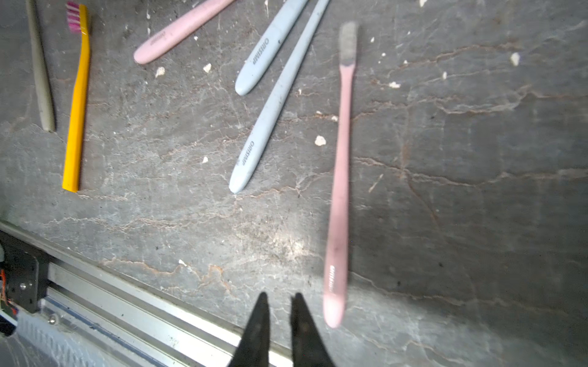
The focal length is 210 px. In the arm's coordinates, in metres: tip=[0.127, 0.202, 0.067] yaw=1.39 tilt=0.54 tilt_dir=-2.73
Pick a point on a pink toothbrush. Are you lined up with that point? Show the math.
Pink toothbrush: at (335, 259)
Going straight down, the gripper lands at: (284, 301)
Offset right in the picture: about 0.018 m
Offset up in the picture: about -0.001 m
Picture right, in the arm's axes = (cos(yaw), sin(yaw)) = (cos(1.39), sin(1.39)) = (0.180, 0.984)
Picture up, in the arm's axes = (-sin(yaw), cos(yaw)) = (-0.984, 0.180)
Move = offset right * picture right + offset up * picture up = 0.018 * (0.180, 0.984) + (-0.001) * (-0.984, 0.180) = (0.004, 0.018) m
New position = tip + move = (0.127, 0.202) + (0.004, 0.018) = (0.131, 0.220) m
Length of the move = sqrt(0.004^2 + 0.018^2) = 0.018 m
Lined up (within 0.02 m)? 0.018 < 0.02, so yes
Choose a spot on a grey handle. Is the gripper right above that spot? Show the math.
Grey handle: at (39, 70)
Going straight down, the gripper lands at: (284, 301)
Offset right in the picture: about -0.311 m
Offset up in the picture: about 0.165 m
Picture right, in the arm's axes = (cos(yaw), sin(yaw)) = (cos(1.39), sin(1.39)) = (0.180, 0.984)
Picture up, in the arm's axes = (-sin(yaw), cos(yaw)) = (-0.984, 0.180)
Move = offset right * picture right + offset up * picture up = -0.311 * (0.180, 0.984) + 0.165 * (-0.984, 0.180) = (-0.218, -0.276) m
New position = tip + move = (0.127, 0.202) + (-0.218, -0.276) = (-0.091, -0.074) m
Length of the move = sqrt((-0.218)^2 + (-0.276)^2) = 0.352 m
Lined up (within 0.02 m)? 0.352 >= 0.02, so no
